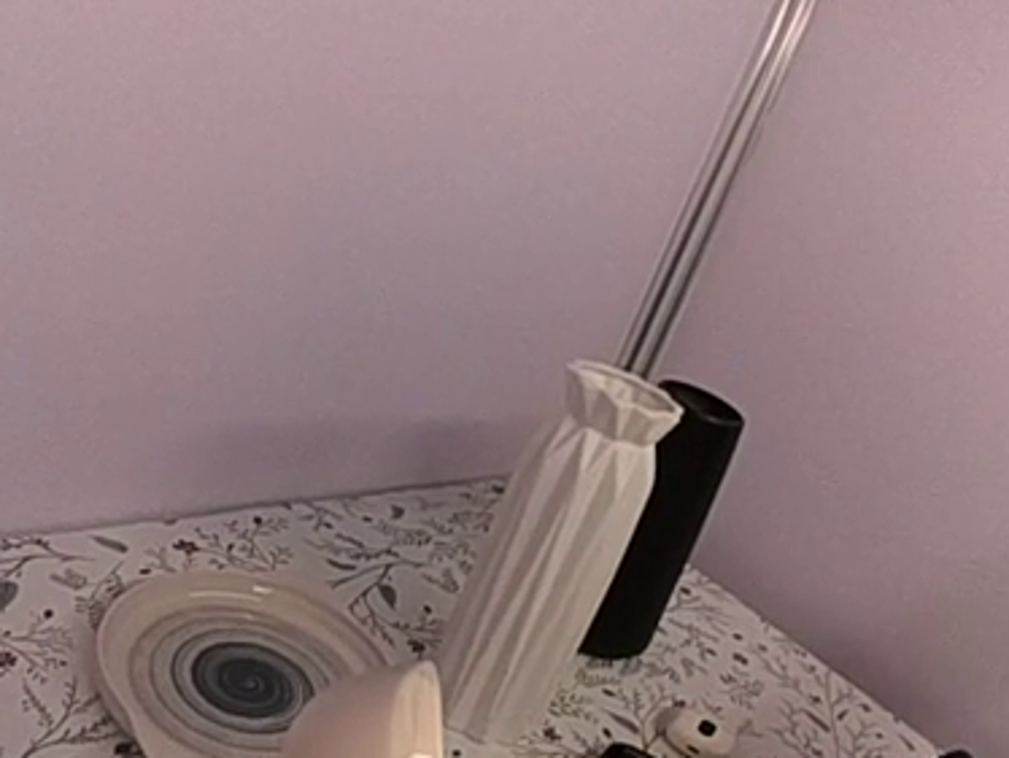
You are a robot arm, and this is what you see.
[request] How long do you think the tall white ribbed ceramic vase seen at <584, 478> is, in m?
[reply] 0.245
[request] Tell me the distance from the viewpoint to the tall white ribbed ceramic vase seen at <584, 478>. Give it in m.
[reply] 0.503
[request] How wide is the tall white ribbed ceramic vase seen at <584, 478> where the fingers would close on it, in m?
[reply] 0.074
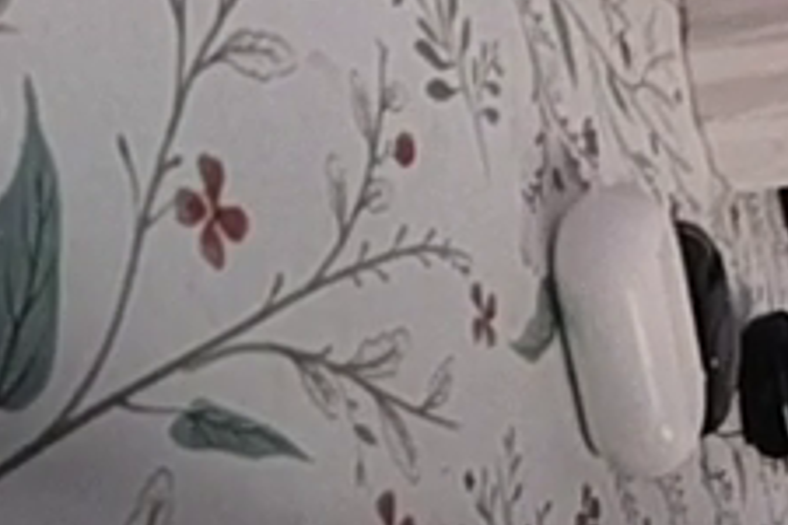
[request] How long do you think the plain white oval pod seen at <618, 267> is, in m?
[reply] 0.064
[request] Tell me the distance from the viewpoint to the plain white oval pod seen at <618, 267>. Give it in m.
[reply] 0.239
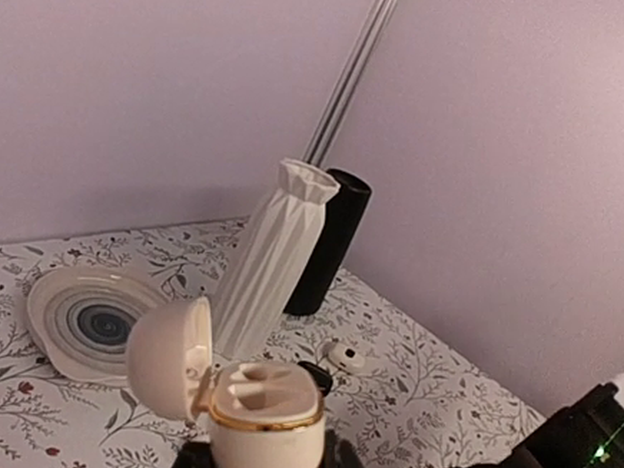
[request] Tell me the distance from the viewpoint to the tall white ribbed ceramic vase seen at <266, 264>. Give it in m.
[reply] 0.519
